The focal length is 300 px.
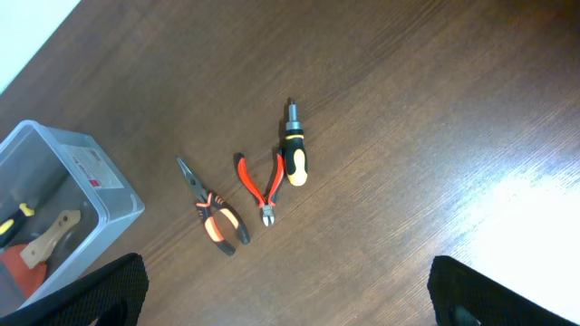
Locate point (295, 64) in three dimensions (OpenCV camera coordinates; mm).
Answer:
(12, -139, 419)

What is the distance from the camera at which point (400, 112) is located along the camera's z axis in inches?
15.45

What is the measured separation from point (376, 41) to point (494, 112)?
0.580ft

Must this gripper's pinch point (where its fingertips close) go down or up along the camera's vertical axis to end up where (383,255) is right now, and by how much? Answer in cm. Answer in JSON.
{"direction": "down", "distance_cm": 9.2}

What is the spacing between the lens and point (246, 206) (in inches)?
17.08

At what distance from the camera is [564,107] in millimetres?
356

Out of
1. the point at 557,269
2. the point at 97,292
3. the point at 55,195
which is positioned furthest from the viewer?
the point at 55,195

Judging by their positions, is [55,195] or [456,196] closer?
[456,196]

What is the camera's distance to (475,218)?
37.5 centimetres

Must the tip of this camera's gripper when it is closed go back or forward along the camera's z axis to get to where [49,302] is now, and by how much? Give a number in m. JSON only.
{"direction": "back", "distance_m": 0.032}

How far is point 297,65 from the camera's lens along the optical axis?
41.9 cm

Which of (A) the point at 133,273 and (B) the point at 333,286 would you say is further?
(B) the point at 333,286

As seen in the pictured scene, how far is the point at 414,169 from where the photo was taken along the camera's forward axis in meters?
0.39

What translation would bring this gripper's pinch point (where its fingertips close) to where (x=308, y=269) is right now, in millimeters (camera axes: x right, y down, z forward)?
(30, 117, 321)

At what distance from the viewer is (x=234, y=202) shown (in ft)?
1.44

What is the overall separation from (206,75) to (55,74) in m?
0.28

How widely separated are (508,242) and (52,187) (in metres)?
0.70

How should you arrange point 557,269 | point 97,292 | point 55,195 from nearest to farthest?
point 97,292, point 557,269, point 55,195

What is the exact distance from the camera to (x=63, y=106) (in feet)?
1.63

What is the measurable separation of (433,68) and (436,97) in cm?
3.8

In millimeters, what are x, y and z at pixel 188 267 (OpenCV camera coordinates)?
(-151, 163, 451)

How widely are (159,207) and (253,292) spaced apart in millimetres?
195

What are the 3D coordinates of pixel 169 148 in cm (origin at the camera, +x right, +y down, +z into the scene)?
(-18.3, -2.2, 45.7)

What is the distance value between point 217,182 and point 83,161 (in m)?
0.18

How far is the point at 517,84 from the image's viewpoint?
365 mm

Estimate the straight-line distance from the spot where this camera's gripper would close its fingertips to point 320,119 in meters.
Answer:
0.34
